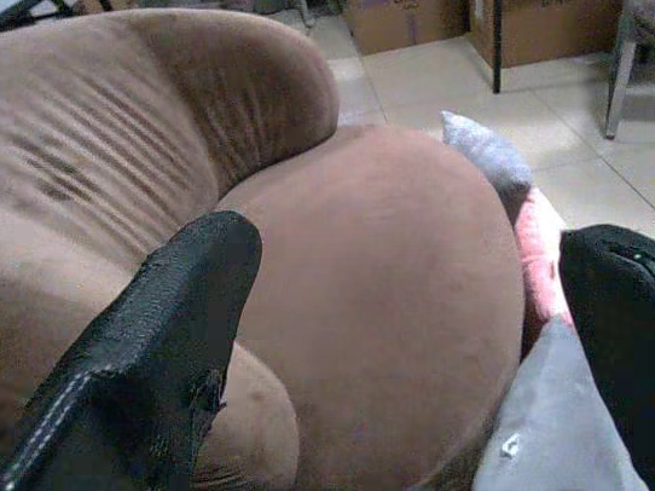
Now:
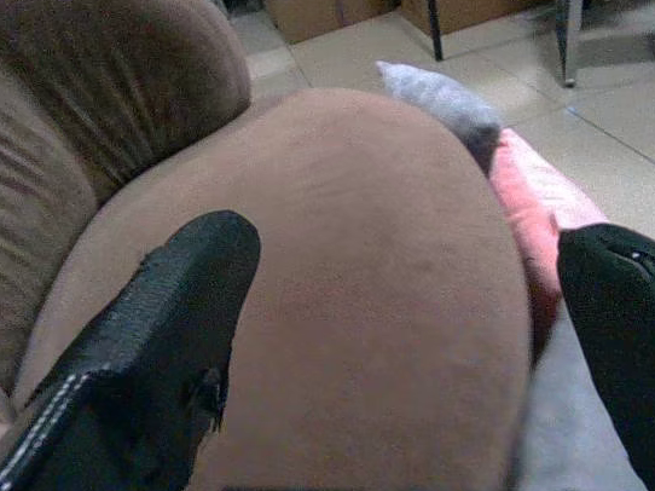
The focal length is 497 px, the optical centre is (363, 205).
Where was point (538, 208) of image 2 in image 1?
[545, 255]
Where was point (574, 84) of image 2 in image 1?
[614, 136]
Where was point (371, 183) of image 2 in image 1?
[426, 220]
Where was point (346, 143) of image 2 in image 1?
[411, 184]
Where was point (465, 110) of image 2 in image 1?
[505, 167]
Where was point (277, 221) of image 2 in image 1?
[357, 238]
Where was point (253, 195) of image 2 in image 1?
[340, 214]
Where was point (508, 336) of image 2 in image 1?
[503, 343]
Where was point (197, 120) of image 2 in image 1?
[297, 141]
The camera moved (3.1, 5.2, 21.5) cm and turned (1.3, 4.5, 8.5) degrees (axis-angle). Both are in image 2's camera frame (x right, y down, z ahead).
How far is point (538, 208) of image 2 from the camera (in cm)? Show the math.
Same point in image 1: (545, 255)
Lens distortion: small
Without the rotation = (545, 255) rotated by (-1.3, -4.5, -8.5) degrees = (508, 241)
Disparity in y = 241 - 208 = 33 px
Pixels from centre = 241 - 205 = 36 px
Depth = (focal length · move down - pixels from centre · move ahead) / disparity = (497 · 5.2 - 36 · 21.5) / 33 = (2584.4 - 774) / 33 = 1810.4 / 33 = 54.9 cm
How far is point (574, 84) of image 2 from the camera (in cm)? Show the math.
Same point in image 1: (614, 136)
Lens distortion: small
Without the rotation = (614, 136) rotated by (-1.3, -4.5, -8.5) degrees = (555, 117)
Disparity in y = 117 - 84 = 33 px
Pixels from centre = 117 - 205 = -88 px
Depth = (focal length · move down - pixels from centre · move ahead) / disparity = (497 · 5.2 - (-88) · 21.5) / 33 = (2584.4 - (-1892)) / 33 = 4476.4 / 33 = 135.6 cm
